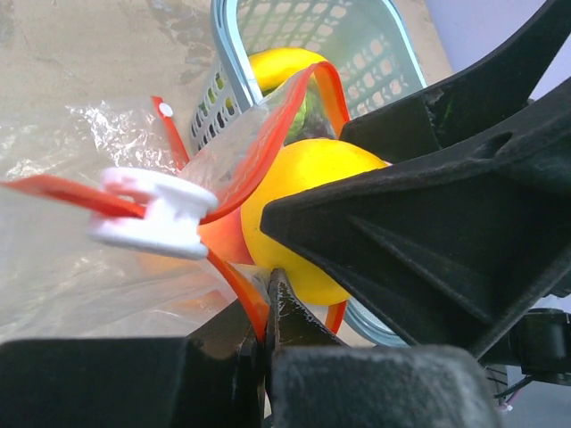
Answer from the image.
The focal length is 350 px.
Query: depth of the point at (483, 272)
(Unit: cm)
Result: 9.5 cm.
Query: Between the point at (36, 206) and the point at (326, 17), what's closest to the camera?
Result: The point at (36, 206).
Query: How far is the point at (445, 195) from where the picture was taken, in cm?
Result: 8.8 cm.
